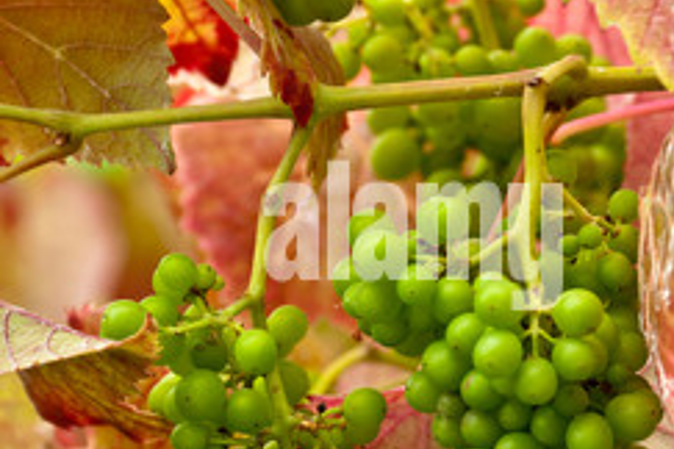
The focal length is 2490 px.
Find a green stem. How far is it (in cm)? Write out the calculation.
Position in the image: (273, 223)
Opposite edges: (253, 314), (298, 128)
Apparent span = sqrt((298 - 253)**2 + (314 - 128)**2) = 191 px
Physical span ~ 4.4 cm
Distance = focal length * physical span / apparent span = 2490 * 4.4 / 191 = 57.4 cm
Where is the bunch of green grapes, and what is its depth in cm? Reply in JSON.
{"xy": [536, 439], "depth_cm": 54.9}
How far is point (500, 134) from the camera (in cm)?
65.4
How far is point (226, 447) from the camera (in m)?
0.574
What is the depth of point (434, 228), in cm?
56.8
